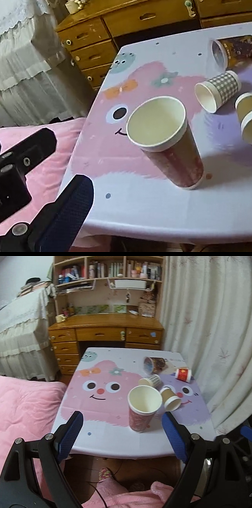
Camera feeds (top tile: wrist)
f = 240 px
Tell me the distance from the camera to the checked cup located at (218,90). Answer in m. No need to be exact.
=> 0.54
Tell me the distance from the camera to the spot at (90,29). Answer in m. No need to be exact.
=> 1.53
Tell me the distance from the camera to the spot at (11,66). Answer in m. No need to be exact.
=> 1.90
